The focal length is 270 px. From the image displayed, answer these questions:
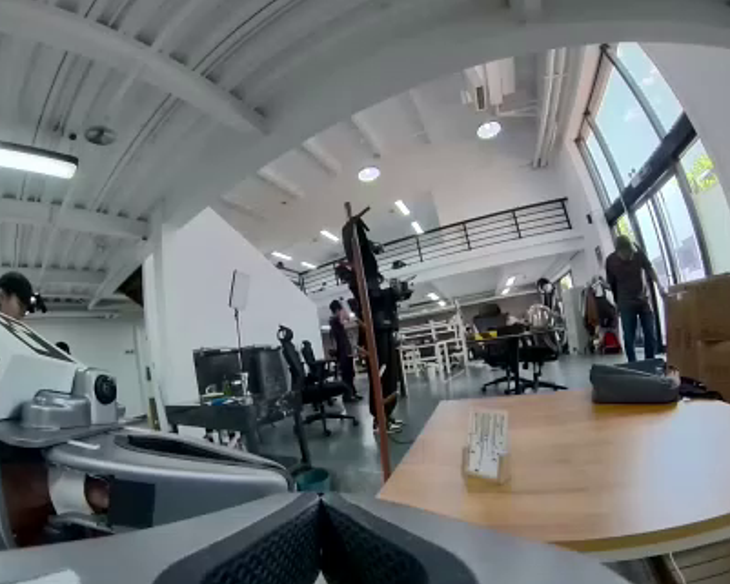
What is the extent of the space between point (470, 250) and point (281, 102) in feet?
18.21

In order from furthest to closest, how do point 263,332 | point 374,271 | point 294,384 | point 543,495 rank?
point 263,332 → point 294,384 → point 374,271 → point 543,495

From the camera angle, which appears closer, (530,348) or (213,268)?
(530,348)

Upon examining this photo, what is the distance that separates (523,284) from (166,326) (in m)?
7.15

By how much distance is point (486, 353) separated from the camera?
3344 millimetres

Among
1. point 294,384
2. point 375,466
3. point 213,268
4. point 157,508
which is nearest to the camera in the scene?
point 157,508

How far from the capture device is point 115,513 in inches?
2.32

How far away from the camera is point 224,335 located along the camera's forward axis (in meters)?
3.12

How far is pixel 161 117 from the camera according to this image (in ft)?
5.24

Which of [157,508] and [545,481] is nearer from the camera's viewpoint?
[157,508]

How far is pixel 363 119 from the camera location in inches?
200.18

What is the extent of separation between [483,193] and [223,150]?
5962mm

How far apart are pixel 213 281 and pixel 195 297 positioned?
0.45 m

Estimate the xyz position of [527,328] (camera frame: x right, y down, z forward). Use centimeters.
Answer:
(127.0, 24.0, 203.8)

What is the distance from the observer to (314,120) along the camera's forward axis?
188.3 centimetres

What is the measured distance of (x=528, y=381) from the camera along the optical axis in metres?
2.77

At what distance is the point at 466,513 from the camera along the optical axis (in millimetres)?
358

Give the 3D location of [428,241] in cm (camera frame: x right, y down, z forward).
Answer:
(156.4, -126.6, 691.2)

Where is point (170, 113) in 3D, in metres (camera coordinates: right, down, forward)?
(-1.324, -1.376, 1.602)

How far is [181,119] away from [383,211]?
5.56m

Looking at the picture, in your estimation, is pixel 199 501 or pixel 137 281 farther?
pixel 137 281

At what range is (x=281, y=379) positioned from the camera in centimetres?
356.0

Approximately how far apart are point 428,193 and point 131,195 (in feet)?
19.46
